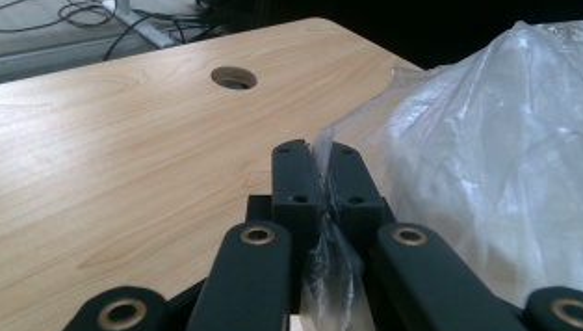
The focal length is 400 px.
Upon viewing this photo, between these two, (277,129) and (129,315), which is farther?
(277,129)

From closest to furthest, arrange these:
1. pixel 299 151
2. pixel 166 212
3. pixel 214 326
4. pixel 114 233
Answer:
pixel 214 326, pixel 299 151, pixel 114 233, pixel 166 212

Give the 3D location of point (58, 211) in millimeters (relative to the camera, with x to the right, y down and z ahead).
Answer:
(-149, 29, 254)

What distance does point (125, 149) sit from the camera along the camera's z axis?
31.2 centimetres

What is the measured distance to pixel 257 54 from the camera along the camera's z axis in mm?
485

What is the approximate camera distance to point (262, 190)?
0.307m

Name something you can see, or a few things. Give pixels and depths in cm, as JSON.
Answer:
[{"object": "bag", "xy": [322, 251], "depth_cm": 8.6}]

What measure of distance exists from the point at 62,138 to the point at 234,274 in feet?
0.970

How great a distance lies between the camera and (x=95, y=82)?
0.373 meters

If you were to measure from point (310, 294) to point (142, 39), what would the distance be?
1.884m

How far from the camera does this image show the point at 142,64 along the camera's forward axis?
16.34 inches

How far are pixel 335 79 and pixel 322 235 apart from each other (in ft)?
1.338

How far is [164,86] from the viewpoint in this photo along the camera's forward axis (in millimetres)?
391

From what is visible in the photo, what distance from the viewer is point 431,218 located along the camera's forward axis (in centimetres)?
11.5

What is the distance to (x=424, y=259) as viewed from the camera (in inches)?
2.73

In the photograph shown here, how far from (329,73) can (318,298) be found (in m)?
0.421

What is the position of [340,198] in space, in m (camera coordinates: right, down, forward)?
(0.011, 0.007, 0.088)
